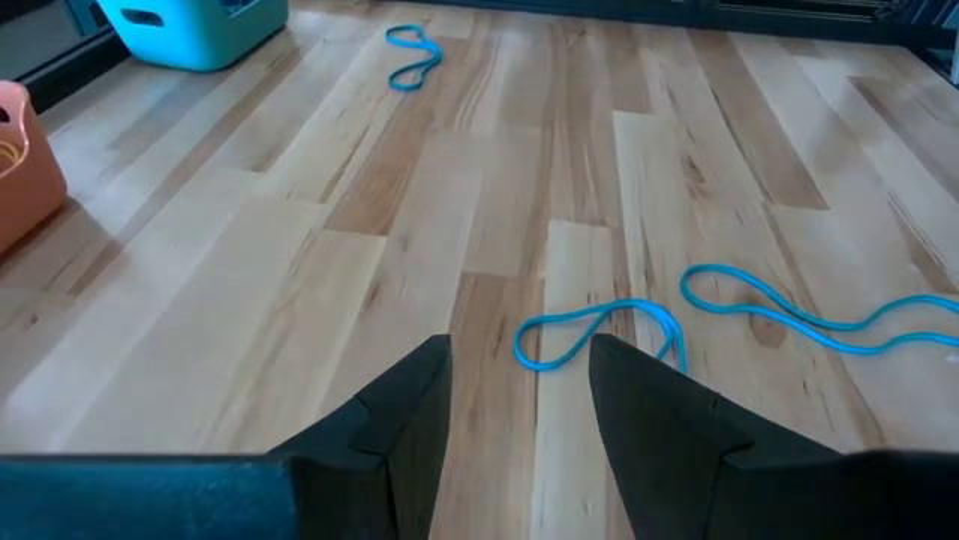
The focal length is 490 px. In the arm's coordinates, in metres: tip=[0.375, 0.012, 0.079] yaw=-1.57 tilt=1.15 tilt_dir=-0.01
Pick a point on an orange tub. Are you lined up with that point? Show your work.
Orange tub: at (32, 177)
Where the gripper would land if lowered vertically: (504, 509)
Offset right in the image ~ -0.239 m
Offset up in the image ~ 0.145 m
Image right, in the arm's axes = (cos(yaw), sin(yaw)) = (cos(-1.57), sin(-1.57)) = (0.001, -1.000)
Image up, in the arm's axes = (-sin(yaw), cos(yaw)) = (1.000, 0.001)
Move = offset right * image right + offset up * image up = -0.239 * (0.001, -1.000) + 0.145 * (1.000, 0.001) = (0.145, 0.239) m
New position = tip + move = (0.375, 0.012) + (0.145, 0.239) = (0.520, 0.251) m
Length of the move = sqrt(0.145**2 + 0.239**2) = 0.280 m
Lined up (within 0.02 m)? 0.280 >= 0.02, so no
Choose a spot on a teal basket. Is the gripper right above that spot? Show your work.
Teal basket: at (188, 35)
Where the gripper would land if lowered vertically: (504, 509)
Offset right in the image ~ -0.233 m
Offset up in the image ~ 0.323 m
Image right, in the arm's axes = (cos(yaw), sin(yaw)) = (cos(-1.57), sin(-1.57)) = (0.001, -1.000)
Image up, in the arm's axes = (-sin(yaw), cos(yaw)) = (1.000, 0.001)
Move = offset right * image right + offset up * image up = -0.233 * (0.001, -1.000) + 0.323 * (1.000, 0.001) = (0.323, 0.233) m
New position = tip + move = (0.375, 0.012) + (0.323, 0.233) = (0.698, 0.245) m
Length of the move = sqrt(0.323**2 + 0.233**2) = 0.398 m
Lined up (within 0.02 m)? 0.398 >= 0.02, so no
